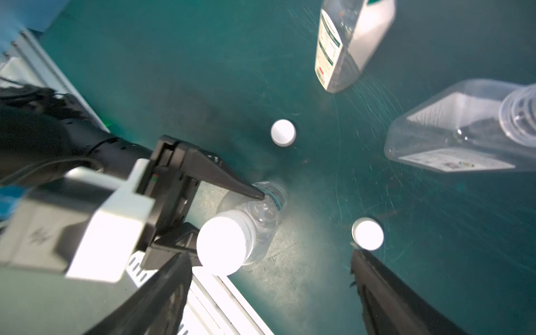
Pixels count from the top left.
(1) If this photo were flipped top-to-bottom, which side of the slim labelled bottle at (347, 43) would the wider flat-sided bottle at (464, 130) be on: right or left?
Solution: right
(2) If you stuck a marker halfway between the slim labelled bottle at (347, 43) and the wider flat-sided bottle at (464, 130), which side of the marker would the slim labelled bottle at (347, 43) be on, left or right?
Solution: left
